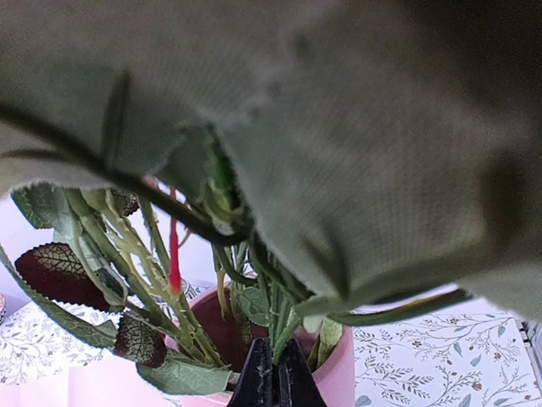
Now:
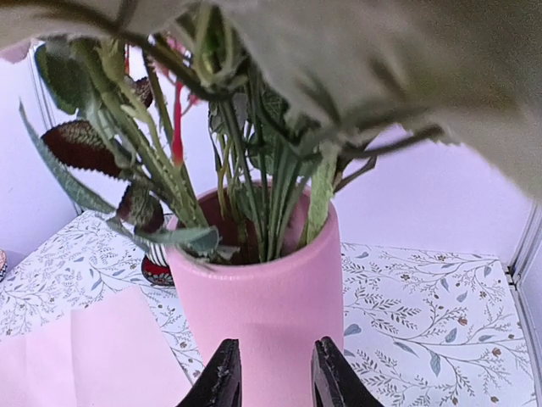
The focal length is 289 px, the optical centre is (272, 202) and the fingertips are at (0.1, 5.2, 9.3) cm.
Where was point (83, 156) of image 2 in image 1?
[67, 287]
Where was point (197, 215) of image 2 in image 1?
[198, 336]
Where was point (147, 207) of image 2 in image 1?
[146, 341]
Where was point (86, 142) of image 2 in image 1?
[68, 270]
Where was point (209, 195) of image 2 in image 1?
[207, 297]
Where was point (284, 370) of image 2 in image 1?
out of view
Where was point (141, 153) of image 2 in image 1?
[132, 283]
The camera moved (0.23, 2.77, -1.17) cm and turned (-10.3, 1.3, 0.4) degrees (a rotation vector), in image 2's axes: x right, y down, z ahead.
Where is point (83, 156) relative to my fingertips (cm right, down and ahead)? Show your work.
Same point in image 1: (67, 287)
Lens distortion: too large to triangulate
Depth ≈ 8.0 cm
Right of the camera ≈ -6.2 cm
Down from the camera ≈ -1.5 cm
From the fingertips = (right, down, depth) − fingertips = (-6.2, -1.5, 8.0) − (0.1, 5.2, 9.3) = (-6.3, -6.7, -1.3) cm
Between the fingers? no
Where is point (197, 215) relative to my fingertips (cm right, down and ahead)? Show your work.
Same point in image 1: (198, 336)
Lens distortion: too large to triangulate
Depth ≈ 11.8 cm
Right of the camera = (x − centre x) × depth ÷ focal length = (197 − 272) × 11.8 ÷ 289 = -3.1 cm
Down from the camera = (y − centre y) × depth ÷ focal length = (215 − 202) × 11.8 ÷ 289 = 0.5 cm
From the fingertips = (right, down, depth) − fingertips = (-3.1, 0.5, 11.8) − (0.1, 5.2, 9.3) = (-3.2, -4.7, 2.5) cm
Between the fingers? no
